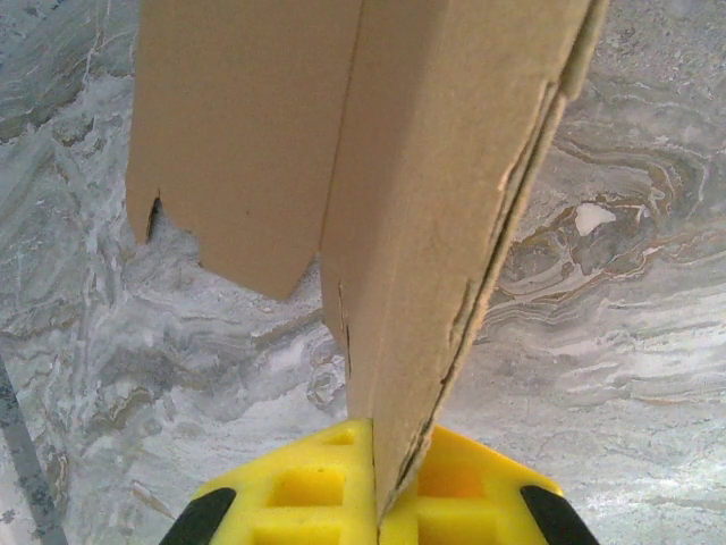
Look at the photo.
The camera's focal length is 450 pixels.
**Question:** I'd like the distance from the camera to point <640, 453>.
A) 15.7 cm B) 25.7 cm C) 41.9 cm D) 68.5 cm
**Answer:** B)

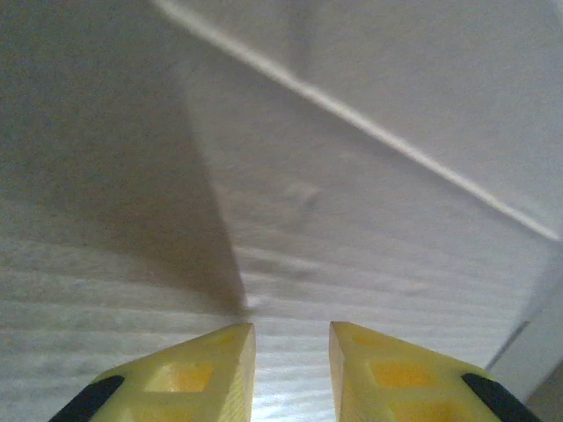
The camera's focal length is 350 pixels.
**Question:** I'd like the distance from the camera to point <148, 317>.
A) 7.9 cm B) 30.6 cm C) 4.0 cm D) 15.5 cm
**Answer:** A)

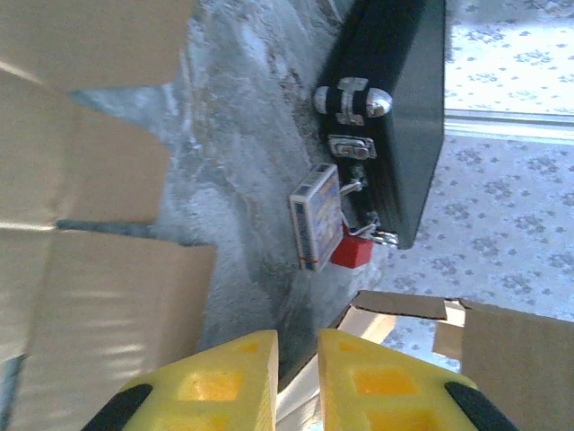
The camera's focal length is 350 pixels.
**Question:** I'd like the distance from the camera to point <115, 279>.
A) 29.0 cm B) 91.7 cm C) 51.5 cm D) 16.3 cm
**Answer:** D)

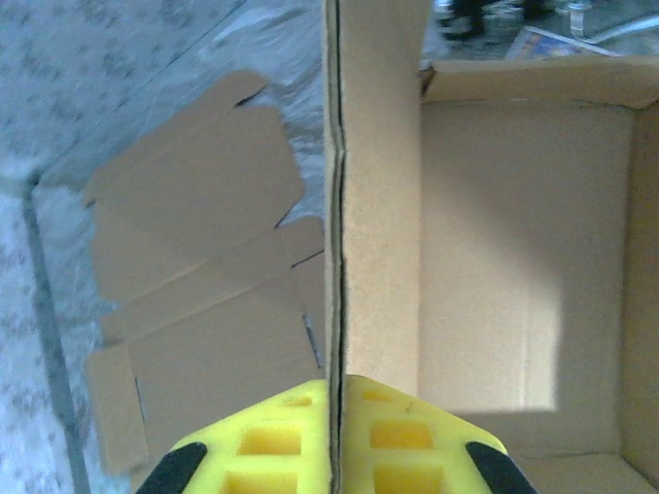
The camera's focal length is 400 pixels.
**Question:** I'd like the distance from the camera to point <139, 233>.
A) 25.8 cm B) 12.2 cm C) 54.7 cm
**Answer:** C)

